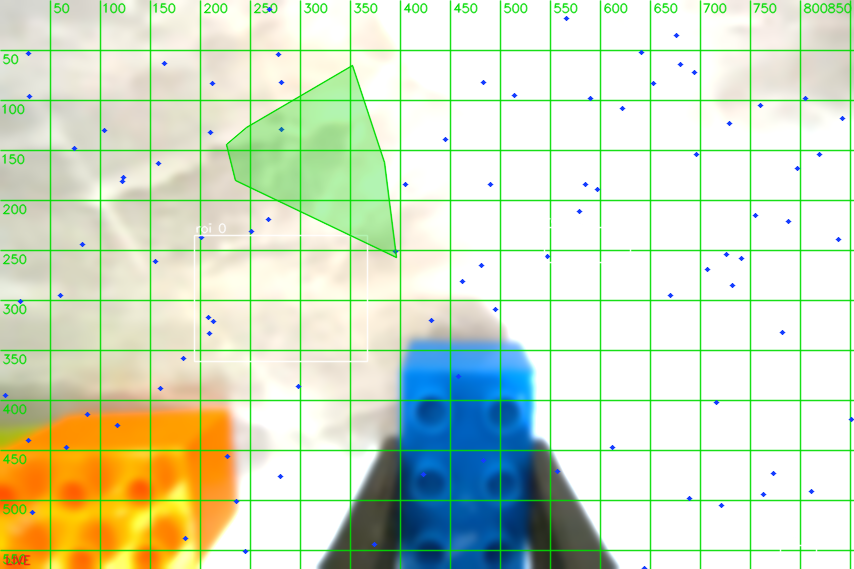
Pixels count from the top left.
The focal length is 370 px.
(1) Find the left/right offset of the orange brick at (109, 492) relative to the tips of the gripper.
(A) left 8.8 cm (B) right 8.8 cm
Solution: A
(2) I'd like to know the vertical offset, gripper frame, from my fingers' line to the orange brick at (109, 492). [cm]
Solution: down 0.3 cm
